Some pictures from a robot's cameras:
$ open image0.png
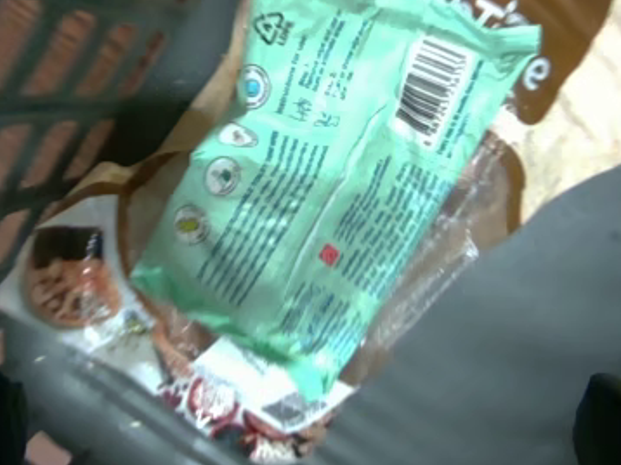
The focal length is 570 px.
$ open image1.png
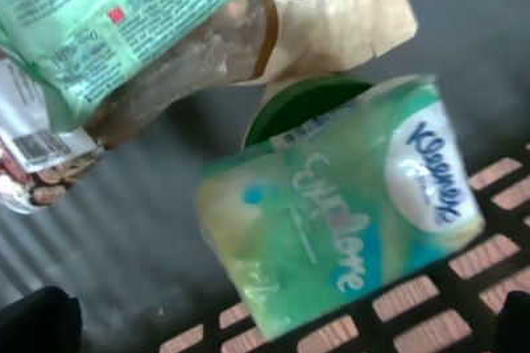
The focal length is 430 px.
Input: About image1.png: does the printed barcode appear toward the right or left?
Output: left
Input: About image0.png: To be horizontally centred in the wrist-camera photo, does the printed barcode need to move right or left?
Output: left
